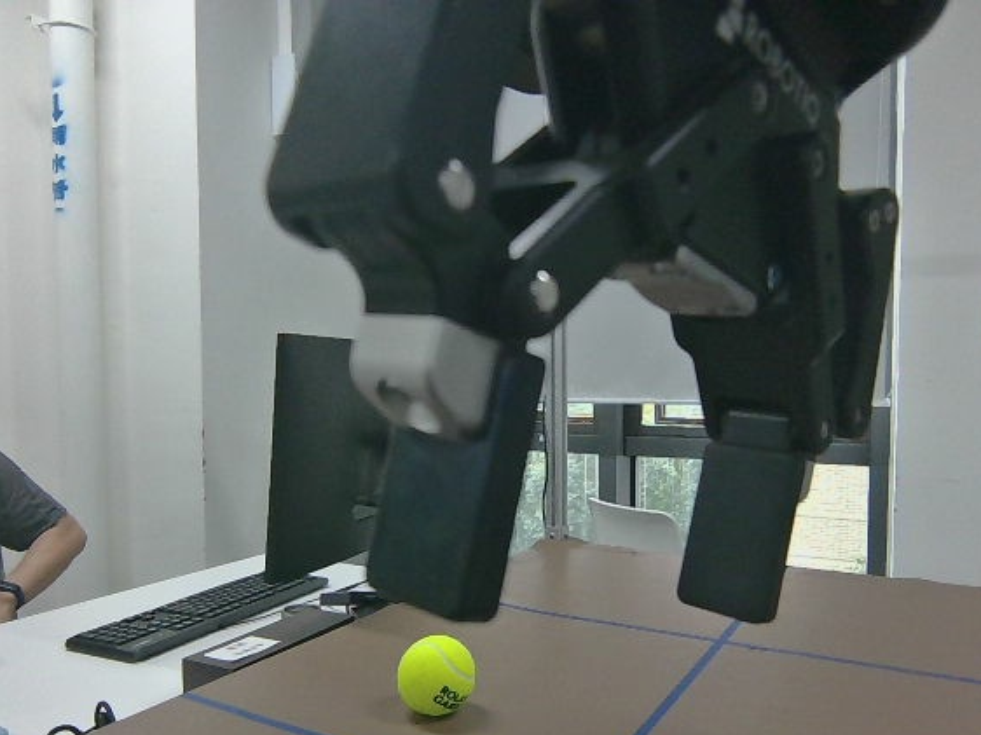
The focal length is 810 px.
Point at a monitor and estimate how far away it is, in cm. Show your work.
Pixel: (330, 437)
Opposite edges: (323, 565), (335, 339)
Size in the image = √((335 - 323)² + (565 - 339)²) = 226 px
Physical size ≈ 31.4 cm
Distance = focal length × physical size / size in the image = 810 × 31.4 / 226 = 112.5 cm
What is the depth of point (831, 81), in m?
0.163
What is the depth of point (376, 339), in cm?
11.6
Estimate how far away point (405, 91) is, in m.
0.100
